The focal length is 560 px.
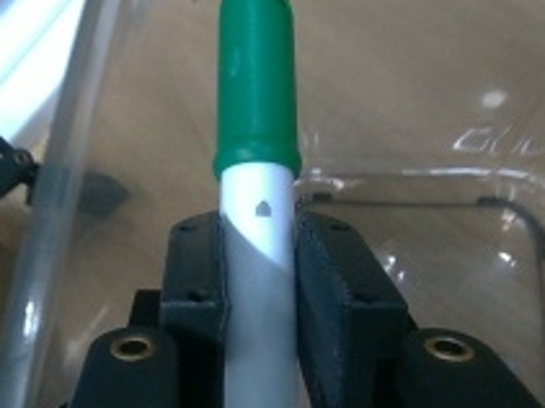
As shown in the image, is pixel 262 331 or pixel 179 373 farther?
pixel 262 331

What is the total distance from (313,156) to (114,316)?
0.370 feet

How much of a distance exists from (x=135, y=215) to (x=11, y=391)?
161mm

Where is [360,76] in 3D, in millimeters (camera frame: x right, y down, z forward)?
(39, -58, 265)

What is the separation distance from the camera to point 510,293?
221 mm

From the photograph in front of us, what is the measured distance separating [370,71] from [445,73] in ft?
0.10

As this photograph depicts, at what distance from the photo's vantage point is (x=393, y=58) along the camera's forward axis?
0.27 meters

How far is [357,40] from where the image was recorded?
27.3cm

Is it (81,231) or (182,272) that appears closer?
(182,272)

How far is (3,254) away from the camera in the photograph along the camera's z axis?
0.26 m

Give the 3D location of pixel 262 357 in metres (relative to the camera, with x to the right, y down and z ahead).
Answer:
(-0.002, 0.026, 0.093)

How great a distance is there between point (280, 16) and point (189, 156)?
14.2 cm

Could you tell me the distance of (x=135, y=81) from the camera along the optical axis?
0.28 metres

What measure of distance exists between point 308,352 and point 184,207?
0.17 meters

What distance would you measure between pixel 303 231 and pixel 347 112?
0.535 ft

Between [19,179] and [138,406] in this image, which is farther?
[19,179]

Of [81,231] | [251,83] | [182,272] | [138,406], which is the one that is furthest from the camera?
[81,231]

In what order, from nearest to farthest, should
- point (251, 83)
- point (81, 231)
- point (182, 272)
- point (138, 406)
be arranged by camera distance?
point (138, 406)
point (182, 272)
point (251, 83)
point (81, 231)

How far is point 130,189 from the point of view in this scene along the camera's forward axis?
26.1 cm

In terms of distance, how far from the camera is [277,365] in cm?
9.4

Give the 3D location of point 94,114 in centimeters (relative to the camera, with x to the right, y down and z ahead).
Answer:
(-4.1, -2.1, 12.8)

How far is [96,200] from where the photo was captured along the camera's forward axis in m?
0.26

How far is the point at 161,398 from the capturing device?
2.41 inches
